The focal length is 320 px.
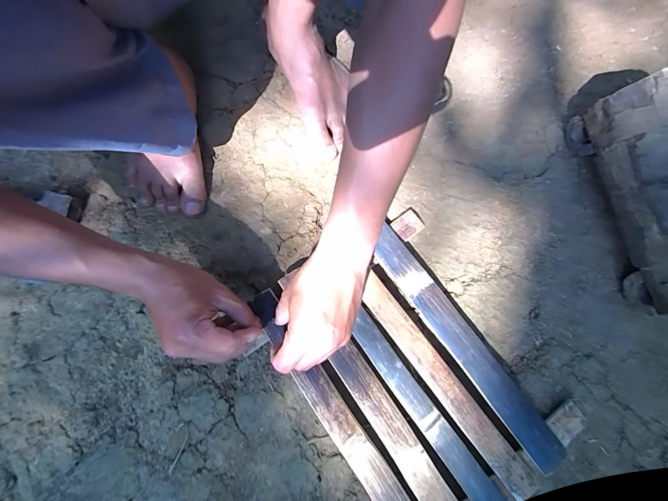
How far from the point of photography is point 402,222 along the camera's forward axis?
43.4 cm

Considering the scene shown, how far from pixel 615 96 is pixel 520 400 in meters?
0.398

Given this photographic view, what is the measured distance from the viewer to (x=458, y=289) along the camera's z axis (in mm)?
424

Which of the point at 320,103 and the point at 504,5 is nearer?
the point at 320,103

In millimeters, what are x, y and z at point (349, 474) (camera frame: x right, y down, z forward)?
(18, 261, 372)

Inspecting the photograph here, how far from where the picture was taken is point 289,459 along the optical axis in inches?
14.85

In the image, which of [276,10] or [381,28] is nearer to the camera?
[381,28]

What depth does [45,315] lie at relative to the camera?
1.373ft

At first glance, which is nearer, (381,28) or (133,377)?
(381,28)

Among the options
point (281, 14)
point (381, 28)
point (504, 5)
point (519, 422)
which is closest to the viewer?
point (381, 28)

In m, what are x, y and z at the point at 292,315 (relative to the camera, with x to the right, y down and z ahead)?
(-0.040, 0.062, 0.308)

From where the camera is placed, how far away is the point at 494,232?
44.5 centimetres

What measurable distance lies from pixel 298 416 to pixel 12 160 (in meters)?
0.560

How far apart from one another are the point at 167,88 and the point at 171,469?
44.1cm

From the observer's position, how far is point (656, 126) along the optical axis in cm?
37.7

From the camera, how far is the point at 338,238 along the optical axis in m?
0.289

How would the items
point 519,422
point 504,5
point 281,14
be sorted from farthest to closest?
point 504,5 > point 281,14 > point 519,422

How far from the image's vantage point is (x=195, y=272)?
336 mm

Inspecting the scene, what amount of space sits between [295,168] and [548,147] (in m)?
0.378

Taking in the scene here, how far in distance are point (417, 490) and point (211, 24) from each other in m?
0.716

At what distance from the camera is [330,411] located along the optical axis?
0.364 meters

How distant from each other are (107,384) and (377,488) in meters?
0.349

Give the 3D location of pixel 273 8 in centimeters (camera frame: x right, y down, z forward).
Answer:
(-7.7, -30.8, 40.6)
